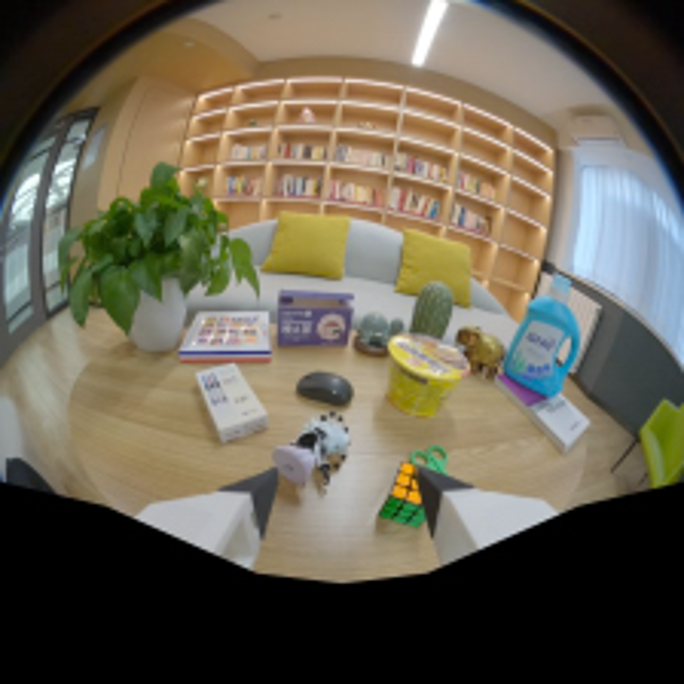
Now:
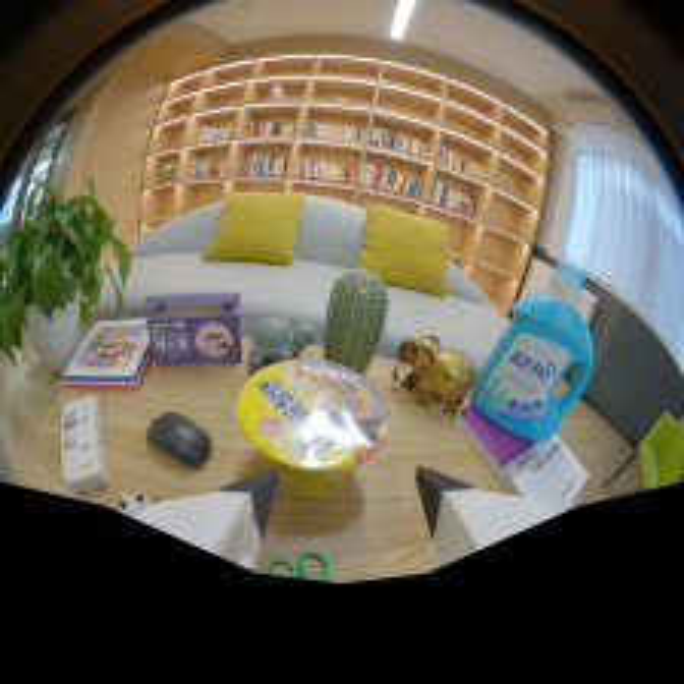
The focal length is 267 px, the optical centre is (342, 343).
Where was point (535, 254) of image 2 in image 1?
[545, 269]
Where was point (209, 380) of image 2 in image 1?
[328, 355]
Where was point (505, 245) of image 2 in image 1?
[517, 262]
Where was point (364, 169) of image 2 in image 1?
[391, 193]
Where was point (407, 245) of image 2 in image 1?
[439, 264]
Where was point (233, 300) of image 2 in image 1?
[347, 298]
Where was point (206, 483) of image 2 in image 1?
[354, 415]
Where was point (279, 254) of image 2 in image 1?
[331, 270]
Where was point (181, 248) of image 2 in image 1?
hidden
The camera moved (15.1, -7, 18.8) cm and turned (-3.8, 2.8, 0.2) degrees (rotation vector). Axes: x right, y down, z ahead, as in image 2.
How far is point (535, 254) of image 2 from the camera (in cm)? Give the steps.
In image 1: (545, 269)
Lens distortion: too large to triangulate
Depth by eye ≈ 205.9 cm
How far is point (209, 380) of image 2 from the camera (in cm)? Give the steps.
In image 1: (328, 355)
Lens distortion: too large to triangulate
Depth by eye ≈ 38.1 cm
